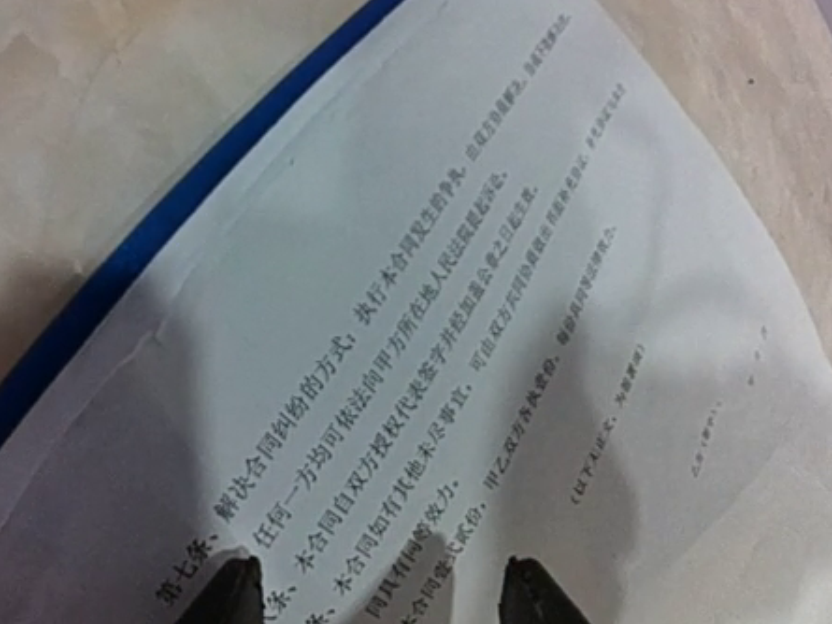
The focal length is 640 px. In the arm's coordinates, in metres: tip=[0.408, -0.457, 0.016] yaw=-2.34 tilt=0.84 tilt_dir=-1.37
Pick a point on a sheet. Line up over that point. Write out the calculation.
Sheet: at (483, 320)
Spot straight below the gripper: (337, 571)
Offset right in the image ≈ 0.033 m
Offset up in the image ≈ 0.049 m
Image right, in the arm's axes = (cos(yaw), sin(yaw)) = (cos(-2.34), sin(-2.34)) = (-0.696, -0.718)
Image up, in the arm's axes = (-sin(yaw), cos(yaw)) = (0.718, -0.696)
Move = offset right * image right + offset up * image up = 0.033 * (-0.696, -0.718) + 0.049 * (0.718, -0.696) = (0.012, -0.058) m
Goal = tip + move = (0.408, -0.457) + (0.012, -0.058) = (0.420, -0.515) m
Length of the move = sqrt(0.012^2 + (-0.058)^2) = 0.059 m
Already lined up (within 0.02 m)? 0.059 >= 0.02, so no
